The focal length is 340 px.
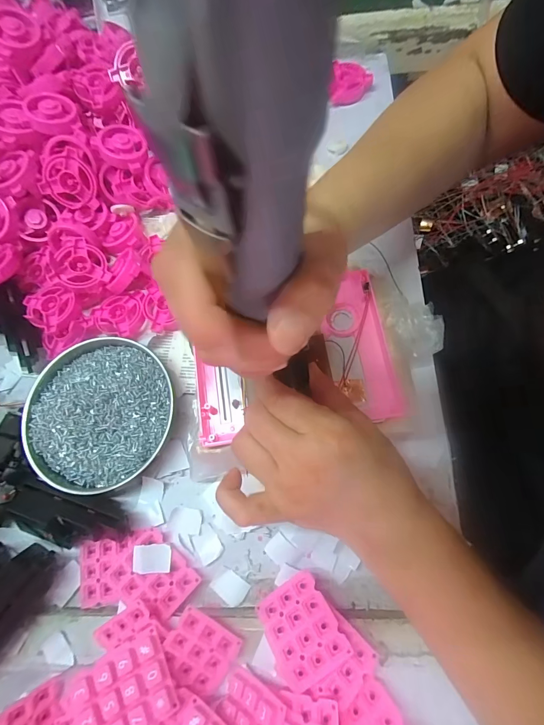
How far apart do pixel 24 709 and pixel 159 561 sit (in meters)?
0.125

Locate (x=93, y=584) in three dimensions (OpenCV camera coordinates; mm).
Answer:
(-147, 183, 283)

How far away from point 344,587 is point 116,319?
0.314 m

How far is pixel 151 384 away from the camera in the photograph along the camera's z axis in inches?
12.68

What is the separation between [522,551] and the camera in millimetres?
317

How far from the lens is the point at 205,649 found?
25.0 cm

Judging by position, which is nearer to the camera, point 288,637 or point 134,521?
point 288,637

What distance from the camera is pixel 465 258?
0.390 meters

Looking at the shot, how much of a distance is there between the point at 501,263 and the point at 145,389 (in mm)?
397

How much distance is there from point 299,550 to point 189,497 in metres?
0.104

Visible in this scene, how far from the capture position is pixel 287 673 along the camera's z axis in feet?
0.783

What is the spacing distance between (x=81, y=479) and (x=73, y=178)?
0.976ft

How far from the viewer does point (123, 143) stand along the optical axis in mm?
353

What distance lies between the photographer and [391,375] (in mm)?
289

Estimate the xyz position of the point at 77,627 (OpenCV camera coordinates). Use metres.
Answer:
(-0.155, 0.211, 0.274)

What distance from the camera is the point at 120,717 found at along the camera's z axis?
220 millimetres

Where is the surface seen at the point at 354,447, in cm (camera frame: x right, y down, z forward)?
(4.7, 4.8, 19.6)

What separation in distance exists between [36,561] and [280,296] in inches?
11.53

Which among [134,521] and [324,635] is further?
[134,521]

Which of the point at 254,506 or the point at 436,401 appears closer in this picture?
the point at 254,506

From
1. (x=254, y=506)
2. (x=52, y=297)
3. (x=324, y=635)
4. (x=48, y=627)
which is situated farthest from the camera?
(x=52, y=297)

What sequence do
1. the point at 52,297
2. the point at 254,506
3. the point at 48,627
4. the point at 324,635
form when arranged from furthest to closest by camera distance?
the point at 52,297 → the point at 48,627 → the point at 324,635 → the point at 254,506

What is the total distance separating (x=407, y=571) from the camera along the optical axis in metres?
0.201
